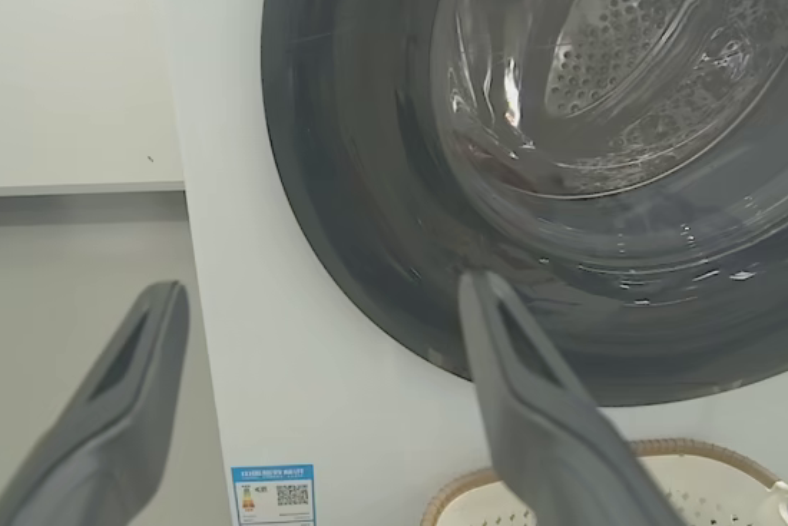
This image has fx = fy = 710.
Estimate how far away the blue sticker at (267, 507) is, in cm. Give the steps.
Physical span ≈ 6.5 cm
Endpoints: (236, 509), (314, 505)
Apparent span = √((314 − 236)² + (509 − 505)²) = 78 px
Depth = focal length × physical span ÷ apparent span = 710 × 6.5 ÷ 78 = 59.2 cm
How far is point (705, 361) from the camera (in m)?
0.486
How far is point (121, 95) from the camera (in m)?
1.035
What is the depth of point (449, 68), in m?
0.434
